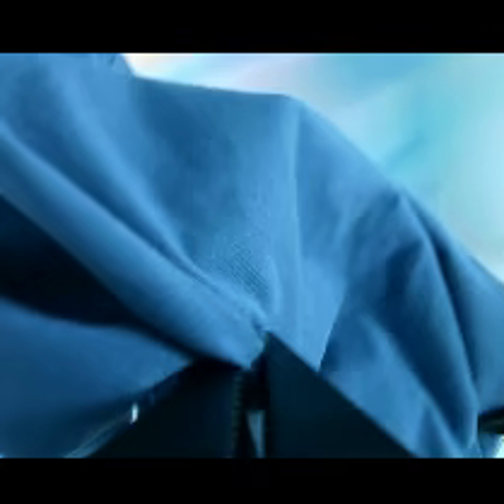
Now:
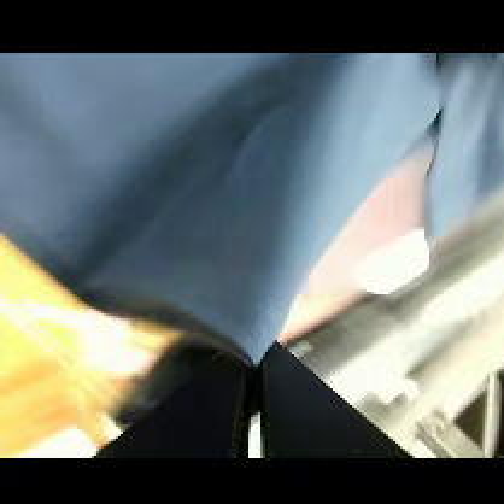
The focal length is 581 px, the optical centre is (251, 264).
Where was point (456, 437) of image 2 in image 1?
out of view
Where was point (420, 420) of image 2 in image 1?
out of view
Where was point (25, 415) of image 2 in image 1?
out of view
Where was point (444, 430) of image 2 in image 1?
out of view
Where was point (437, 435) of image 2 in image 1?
out of view
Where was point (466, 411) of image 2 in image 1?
out of view
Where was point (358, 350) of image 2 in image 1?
out of view
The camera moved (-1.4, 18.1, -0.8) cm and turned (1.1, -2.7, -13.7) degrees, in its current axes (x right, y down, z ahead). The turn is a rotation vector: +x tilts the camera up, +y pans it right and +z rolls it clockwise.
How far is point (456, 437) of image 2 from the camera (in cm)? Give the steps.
Match in image 1: out of view, so can't triangulate
Depth by eye: about 49.4 cm
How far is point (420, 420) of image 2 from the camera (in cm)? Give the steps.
Match in image 1: out of view, so can't triangulate
Depth by eye: about 50.0 cm
